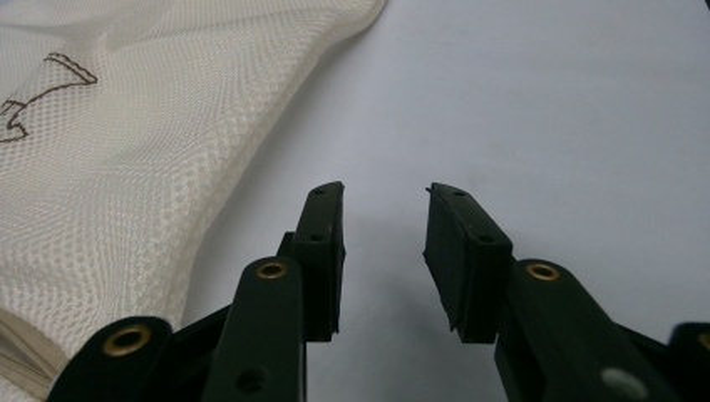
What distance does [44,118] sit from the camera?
0.707 feet

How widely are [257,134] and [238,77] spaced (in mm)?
40

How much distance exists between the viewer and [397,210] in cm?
14.4

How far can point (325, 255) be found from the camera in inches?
2.91

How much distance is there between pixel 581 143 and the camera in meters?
0.15

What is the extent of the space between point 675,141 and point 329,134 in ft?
0.47

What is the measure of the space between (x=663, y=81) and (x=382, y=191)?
0.453 feet

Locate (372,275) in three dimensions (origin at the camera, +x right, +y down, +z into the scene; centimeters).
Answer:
(0.6, 2.6, 12.9)

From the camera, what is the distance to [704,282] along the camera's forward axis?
111 mm

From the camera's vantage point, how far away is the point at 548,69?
0.18m

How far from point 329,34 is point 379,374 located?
16.7cm

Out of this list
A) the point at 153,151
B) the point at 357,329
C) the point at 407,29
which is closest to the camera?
the point at 357,329

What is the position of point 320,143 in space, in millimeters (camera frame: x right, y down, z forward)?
(-16, -27, 172)

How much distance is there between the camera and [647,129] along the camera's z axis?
5.84 inches

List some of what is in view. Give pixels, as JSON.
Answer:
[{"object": "mesh", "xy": [126, 151]}]

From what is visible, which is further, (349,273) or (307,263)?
(349,273)

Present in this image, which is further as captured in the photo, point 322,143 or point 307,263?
point 322,143

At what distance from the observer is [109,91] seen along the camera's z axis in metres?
0.23
